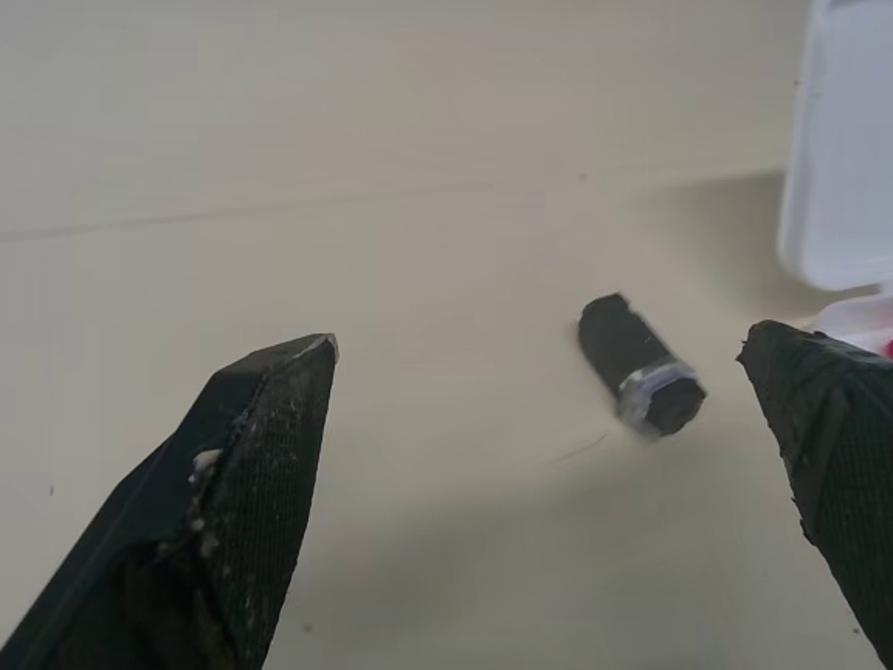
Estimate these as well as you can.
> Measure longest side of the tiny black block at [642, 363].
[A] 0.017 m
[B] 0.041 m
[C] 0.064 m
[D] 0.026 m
B
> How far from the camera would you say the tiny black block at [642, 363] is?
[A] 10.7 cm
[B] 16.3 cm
B
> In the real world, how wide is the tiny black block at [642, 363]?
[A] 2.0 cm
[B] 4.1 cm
A
